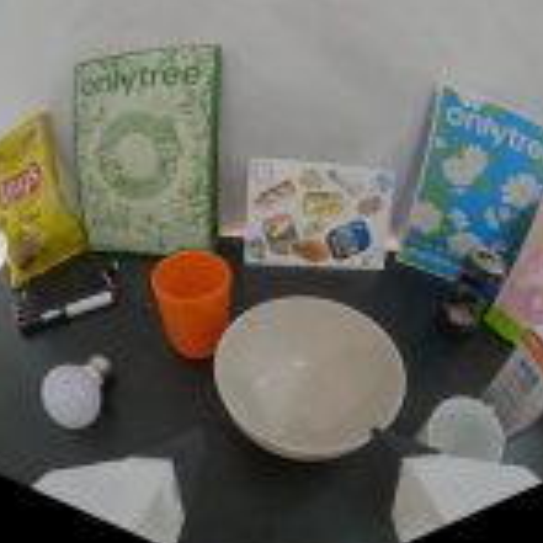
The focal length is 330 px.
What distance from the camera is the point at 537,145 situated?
28.5 cm

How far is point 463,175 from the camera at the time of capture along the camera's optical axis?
36.6 cm

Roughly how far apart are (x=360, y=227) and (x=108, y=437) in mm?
403

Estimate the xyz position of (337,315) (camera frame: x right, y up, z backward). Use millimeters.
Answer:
(61, -41, -291)

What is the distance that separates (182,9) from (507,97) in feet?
1.50

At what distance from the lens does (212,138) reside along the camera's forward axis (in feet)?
1.21

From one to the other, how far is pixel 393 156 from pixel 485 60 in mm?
214

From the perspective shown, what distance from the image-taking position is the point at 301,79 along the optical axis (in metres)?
0.35

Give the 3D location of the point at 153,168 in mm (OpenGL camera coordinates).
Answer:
(-153, 134, -384)

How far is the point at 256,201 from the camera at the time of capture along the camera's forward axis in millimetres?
428

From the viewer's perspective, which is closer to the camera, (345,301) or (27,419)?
(27,419)

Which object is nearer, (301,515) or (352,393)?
(301,515)

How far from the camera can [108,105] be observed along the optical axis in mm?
337

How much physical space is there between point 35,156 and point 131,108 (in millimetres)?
176

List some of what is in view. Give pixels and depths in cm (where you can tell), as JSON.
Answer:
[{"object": "orange plastic cup", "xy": [193, 301]}, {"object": "round cream ceramic bowl", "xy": [308, 374], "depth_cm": 30.5}]

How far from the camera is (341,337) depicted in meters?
0.29

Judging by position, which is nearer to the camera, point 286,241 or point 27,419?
point 27,419

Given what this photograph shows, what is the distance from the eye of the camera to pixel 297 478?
226 millimetres
